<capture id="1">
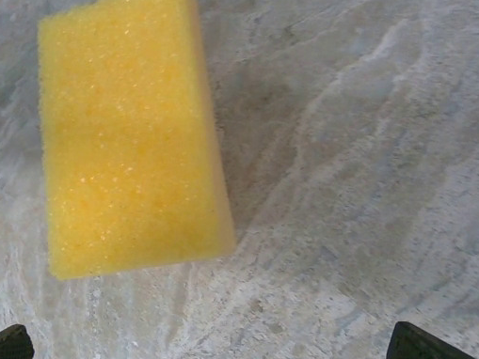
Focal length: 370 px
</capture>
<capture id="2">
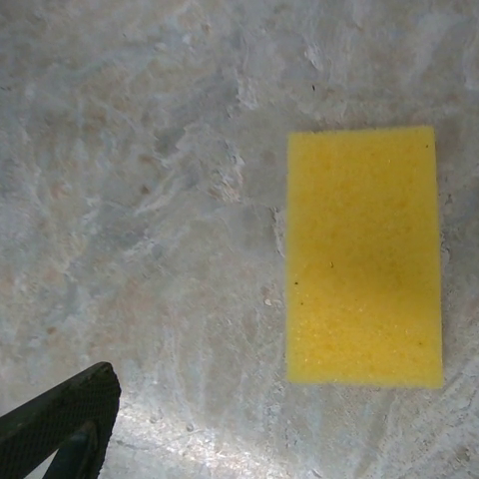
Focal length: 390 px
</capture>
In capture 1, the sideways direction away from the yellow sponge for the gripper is right.
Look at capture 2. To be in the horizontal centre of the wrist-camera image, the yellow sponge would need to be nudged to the left.
